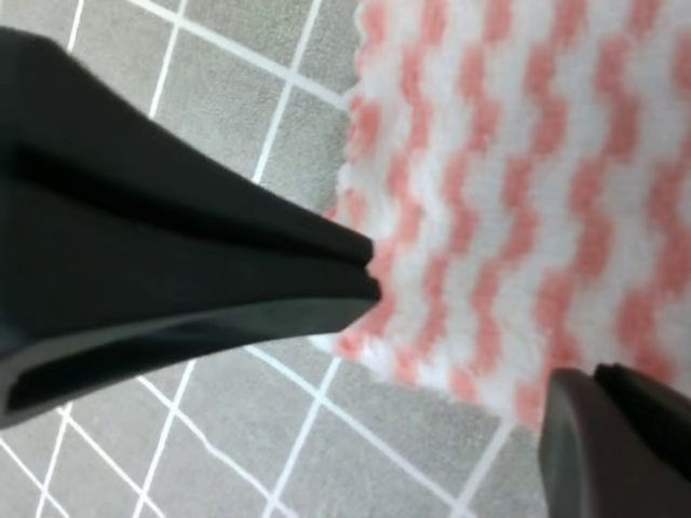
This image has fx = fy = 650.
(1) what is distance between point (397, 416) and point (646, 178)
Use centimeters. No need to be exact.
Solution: 8 centimeters
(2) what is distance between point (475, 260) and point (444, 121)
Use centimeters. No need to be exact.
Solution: 4 centimeters
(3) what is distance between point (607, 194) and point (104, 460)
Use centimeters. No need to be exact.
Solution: 20 centimeters
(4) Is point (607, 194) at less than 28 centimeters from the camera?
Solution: Yes
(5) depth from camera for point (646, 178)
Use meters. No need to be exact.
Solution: 0.14 meters
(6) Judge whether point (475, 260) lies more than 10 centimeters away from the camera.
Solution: Yes
